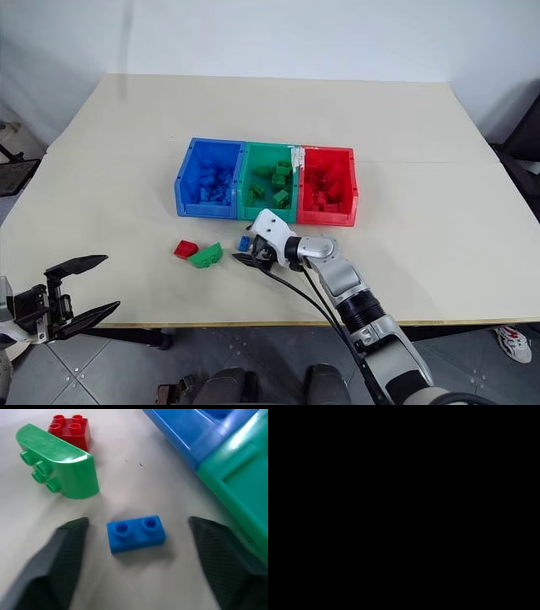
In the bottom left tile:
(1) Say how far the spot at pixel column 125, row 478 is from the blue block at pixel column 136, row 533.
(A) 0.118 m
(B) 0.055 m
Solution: B
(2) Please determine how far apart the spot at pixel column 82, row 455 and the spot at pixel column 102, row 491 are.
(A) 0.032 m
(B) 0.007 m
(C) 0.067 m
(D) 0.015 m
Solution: A
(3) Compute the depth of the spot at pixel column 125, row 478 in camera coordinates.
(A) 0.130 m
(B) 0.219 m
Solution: A
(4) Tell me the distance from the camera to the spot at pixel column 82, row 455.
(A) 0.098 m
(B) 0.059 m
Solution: A
